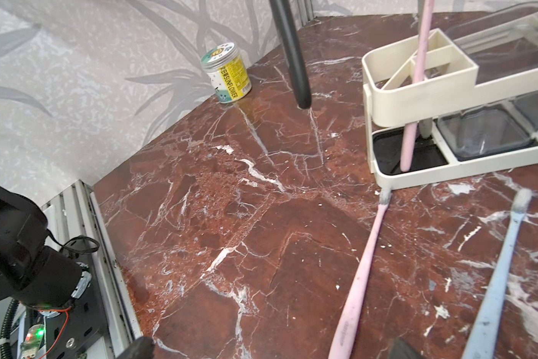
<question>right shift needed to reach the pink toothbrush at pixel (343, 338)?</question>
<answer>yes</answer>
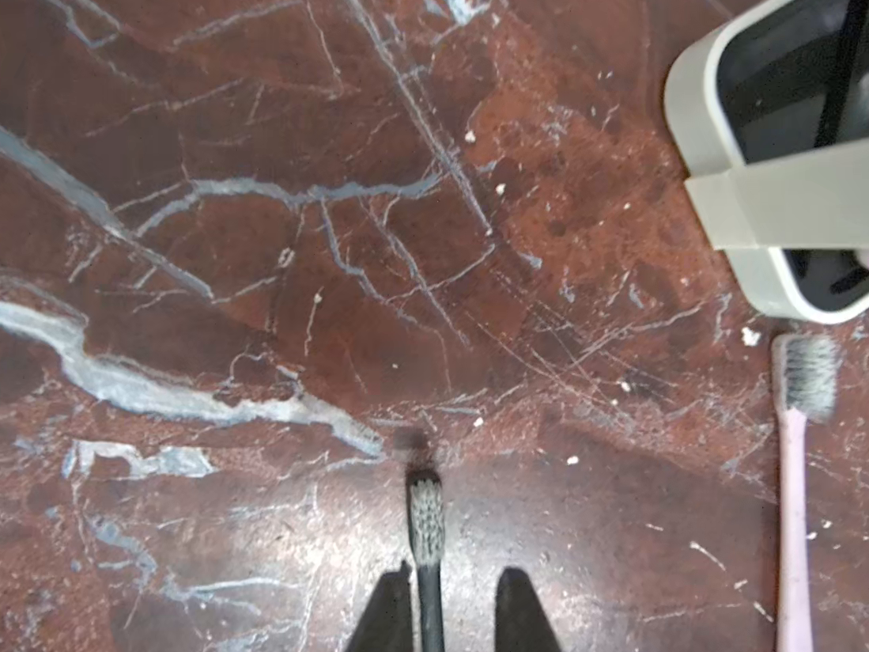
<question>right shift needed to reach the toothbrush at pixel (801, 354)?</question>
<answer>yes</answer>
